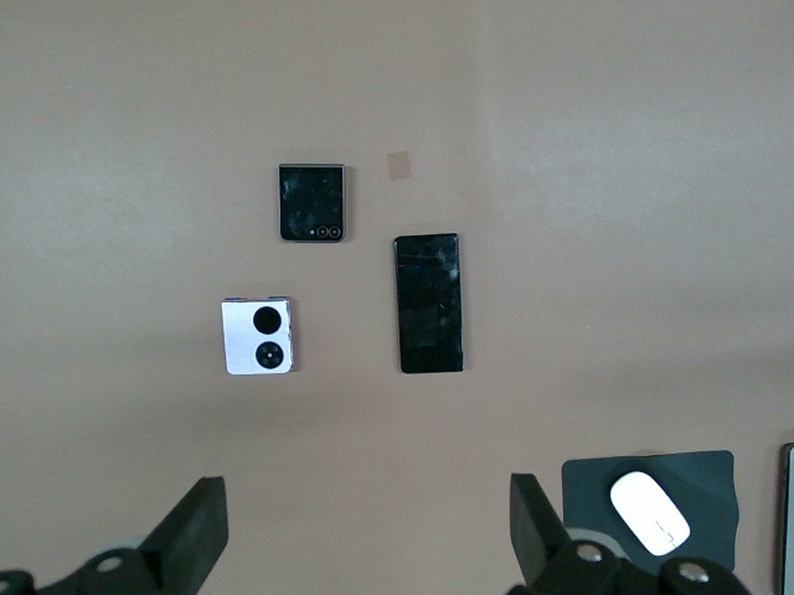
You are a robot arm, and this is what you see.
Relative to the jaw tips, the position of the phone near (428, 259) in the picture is higher.
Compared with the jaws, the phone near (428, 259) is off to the right.
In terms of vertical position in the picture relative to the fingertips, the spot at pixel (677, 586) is further down.
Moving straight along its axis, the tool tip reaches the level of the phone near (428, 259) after 0.38 metres.
